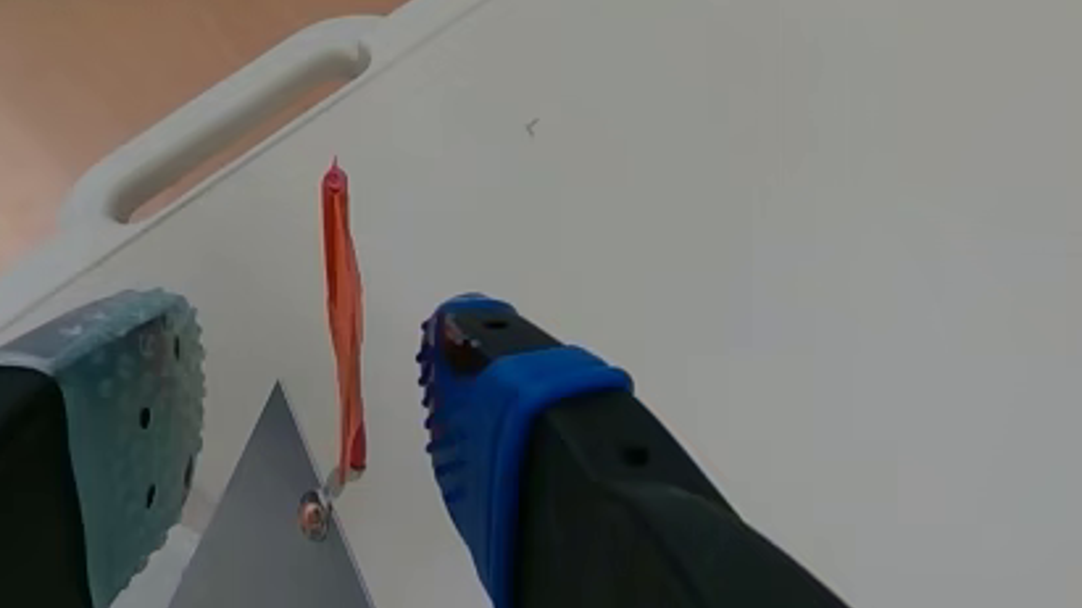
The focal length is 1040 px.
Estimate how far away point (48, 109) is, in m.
0.675
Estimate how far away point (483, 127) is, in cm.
33.4
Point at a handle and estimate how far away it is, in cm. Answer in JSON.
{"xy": [330, 51], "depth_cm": 36.8}
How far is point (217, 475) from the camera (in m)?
0.287
